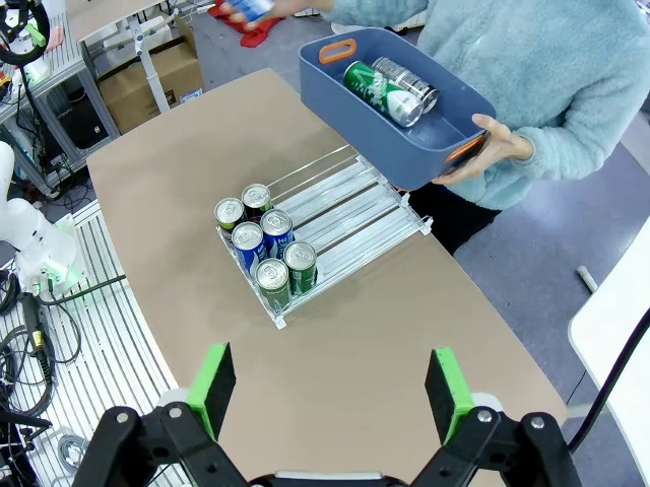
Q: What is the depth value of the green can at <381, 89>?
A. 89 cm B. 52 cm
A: B
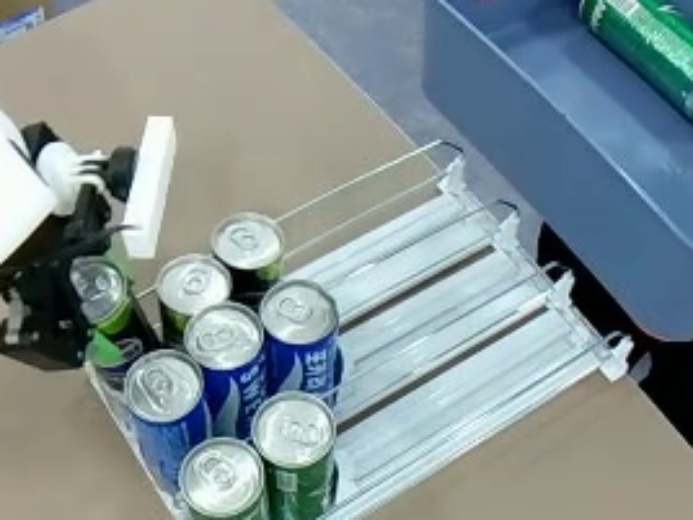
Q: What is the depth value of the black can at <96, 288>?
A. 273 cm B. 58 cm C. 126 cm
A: B
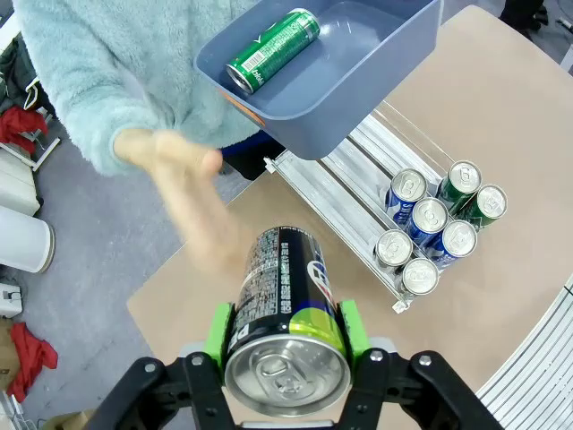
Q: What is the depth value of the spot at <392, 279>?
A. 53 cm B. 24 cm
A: A
